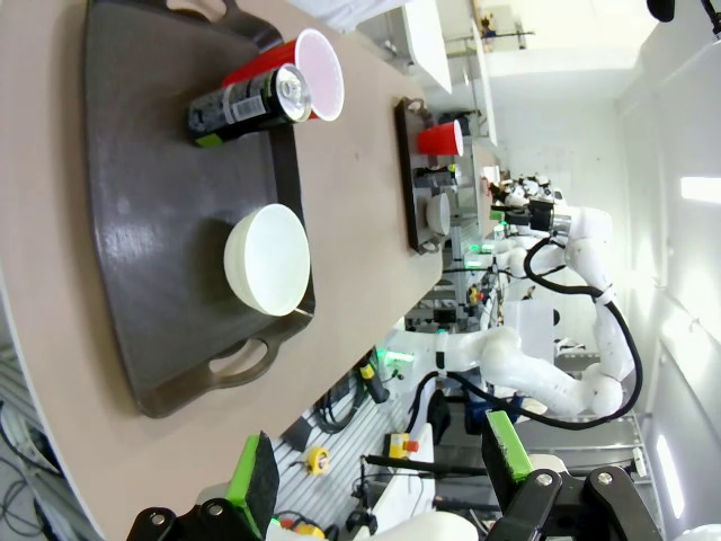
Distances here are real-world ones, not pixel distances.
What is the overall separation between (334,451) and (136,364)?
0.703m

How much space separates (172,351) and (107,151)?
190mm

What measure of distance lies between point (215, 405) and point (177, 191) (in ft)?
0.743

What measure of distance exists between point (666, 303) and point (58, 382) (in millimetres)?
4455

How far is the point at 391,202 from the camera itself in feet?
2.885

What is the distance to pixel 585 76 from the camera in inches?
129.83

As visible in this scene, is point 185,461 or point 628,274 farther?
point 628,274

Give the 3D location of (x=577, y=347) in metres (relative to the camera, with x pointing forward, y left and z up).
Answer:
(4.250, -2.646, -0.800)

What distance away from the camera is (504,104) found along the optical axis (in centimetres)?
442.3

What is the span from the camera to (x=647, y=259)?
11.974ft

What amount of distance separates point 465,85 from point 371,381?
439.7 centimetres

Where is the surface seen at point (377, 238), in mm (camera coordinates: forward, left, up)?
(802, -52, 81)

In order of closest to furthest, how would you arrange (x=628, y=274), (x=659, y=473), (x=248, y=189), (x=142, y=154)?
1. (x=142, y=154)
2. (x=248, y=189)
3. (x=659, y=473)
4. (x=628, y=274)

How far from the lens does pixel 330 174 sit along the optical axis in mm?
638

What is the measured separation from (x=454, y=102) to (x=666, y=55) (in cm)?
281.4

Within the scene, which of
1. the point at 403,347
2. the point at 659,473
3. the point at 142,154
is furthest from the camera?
the point at 659,473

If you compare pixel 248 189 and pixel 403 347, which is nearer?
pixel 248 189

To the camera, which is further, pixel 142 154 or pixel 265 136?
pixel 265 136

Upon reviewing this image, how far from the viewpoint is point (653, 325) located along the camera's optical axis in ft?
11.375

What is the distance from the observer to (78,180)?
0.265 metres

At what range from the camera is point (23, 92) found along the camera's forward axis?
0.207 metres

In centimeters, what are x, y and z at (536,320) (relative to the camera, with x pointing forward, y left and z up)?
(250.8, -122.5, -27.2)

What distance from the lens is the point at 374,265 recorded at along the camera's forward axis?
0.780 m
